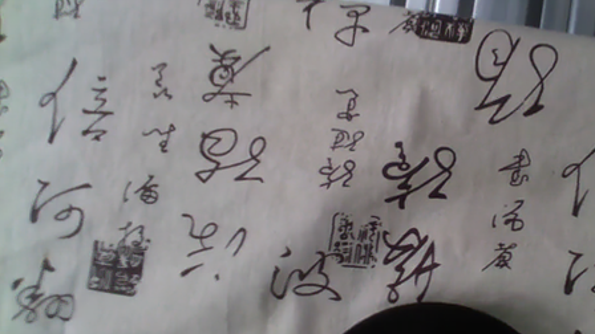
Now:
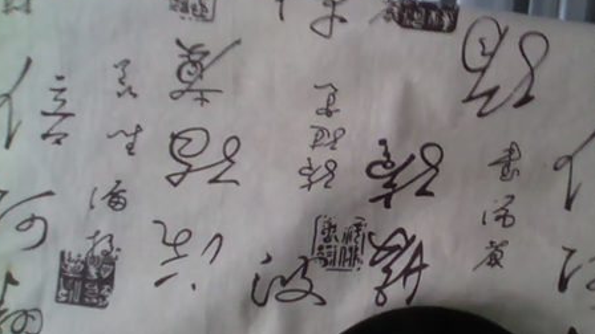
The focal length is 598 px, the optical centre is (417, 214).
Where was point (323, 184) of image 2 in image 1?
[341, 183]
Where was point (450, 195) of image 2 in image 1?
[462, 198]
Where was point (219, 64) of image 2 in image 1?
[249, 69]
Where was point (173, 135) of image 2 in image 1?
[203, 135]
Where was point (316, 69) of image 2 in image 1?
[339, 75]
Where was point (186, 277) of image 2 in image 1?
[210, 268]
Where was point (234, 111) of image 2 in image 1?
[261, 114]
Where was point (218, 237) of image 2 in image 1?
[242, 231]
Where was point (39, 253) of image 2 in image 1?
[74, 242]
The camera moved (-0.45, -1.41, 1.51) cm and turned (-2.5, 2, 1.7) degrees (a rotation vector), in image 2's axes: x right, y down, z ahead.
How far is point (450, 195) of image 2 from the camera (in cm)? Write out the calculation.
In image 1: (462, 198)
Lens distortion: small
With the camera's turn undone = (462, 198) rotated by (2.5, -2, -1.7) degrees = (440, 171)
Disparity in y = 171 - 195 = -24 px
Pixels from centre = 171 - 214 = -43 px
Depth = (focal length · move down - pixels from centre · move ahead) / disparity = (598 · (-1.41) - (-43) · 1.51) / (-24) = (-843.18 - (-64.93)) / (-24) = -778.25 / (-24) = 32.4 cm
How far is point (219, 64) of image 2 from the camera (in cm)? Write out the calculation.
In image 1: (249, 69)
Lens distortion: small
With the camera's turn undone = (249, 69) rotated by (2.5, -2, -1.7) degrees = (219, 45)
Disparity in y = 45 - 64 = -19 px
Pixels from centre = 45 - 214 = -169 px
Depth = (focal length · move down - pixels from centre · move ahead) / disparity = (598 · (-1.41) - (-169) · 1.51) / (-19) = (-843.18 - (-255.19)) / (-19) = -587.99 / (-19) = 30.9 cm
